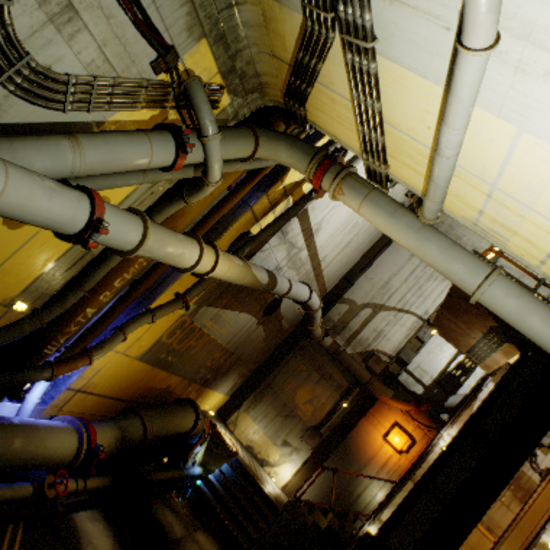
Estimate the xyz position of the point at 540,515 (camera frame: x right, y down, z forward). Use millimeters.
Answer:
(6867, 6159, 13196)

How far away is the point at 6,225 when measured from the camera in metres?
5.58

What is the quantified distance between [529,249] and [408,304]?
41.8 ft

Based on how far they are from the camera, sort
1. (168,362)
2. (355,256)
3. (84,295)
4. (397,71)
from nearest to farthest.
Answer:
(397,71) < (84,295) < (168,362) < (355,256)

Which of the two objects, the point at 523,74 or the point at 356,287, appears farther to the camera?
the point at 356,287

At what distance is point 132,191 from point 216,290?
468cm

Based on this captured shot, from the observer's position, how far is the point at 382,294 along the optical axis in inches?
727

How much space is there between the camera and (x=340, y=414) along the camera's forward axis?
17.3 metres

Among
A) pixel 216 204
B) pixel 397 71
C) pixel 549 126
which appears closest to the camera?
pixel 549 126

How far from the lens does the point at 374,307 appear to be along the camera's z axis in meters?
18.4

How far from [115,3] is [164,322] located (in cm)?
691

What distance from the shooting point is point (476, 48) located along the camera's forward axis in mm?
3489

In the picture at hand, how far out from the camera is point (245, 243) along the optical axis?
1001 cm

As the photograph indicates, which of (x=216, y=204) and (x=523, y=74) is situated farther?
(x=216, y=204)

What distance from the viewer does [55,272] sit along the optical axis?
678cm

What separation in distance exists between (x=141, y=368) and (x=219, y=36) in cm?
768

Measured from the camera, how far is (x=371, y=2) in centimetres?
423

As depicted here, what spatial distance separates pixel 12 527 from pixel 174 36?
22.8ft

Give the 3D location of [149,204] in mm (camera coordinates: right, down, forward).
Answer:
(-2029, -1151, 7296)

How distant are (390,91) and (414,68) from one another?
599 mm

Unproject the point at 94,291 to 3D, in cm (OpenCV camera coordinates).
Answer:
(-293, 24, 745)

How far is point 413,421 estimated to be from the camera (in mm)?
16870

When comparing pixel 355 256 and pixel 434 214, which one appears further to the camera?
pixel 355 256
